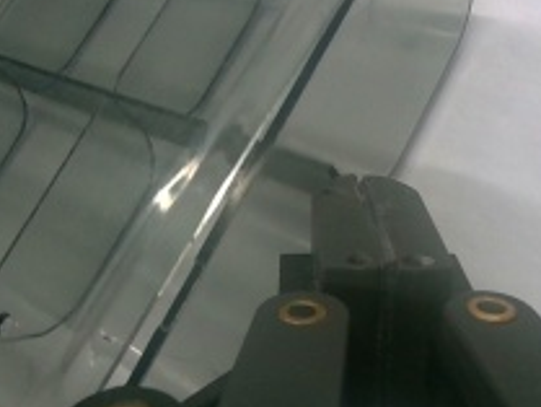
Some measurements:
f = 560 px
The camera sees the point at (477,154) at a depth of 0.117m.
Measured from the camera, the point at (267,325) is 0.070m away.
From the look of it, the point at (291,351) is 0.065m from the camera.
The distance from the camera to the point at (449,172) comes out to 0.118m.
